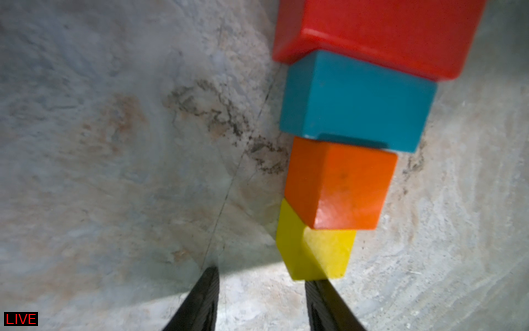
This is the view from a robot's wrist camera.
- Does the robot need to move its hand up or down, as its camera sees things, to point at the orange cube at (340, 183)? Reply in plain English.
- Camera frame says up.
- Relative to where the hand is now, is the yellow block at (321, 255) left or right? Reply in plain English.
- Right for the yellow block at (321, 255).
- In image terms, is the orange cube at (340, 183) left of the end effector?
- No
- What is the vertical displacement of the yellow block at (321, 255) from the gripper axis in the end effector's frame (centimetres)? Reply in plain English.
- Approximately 2.5 cm up.
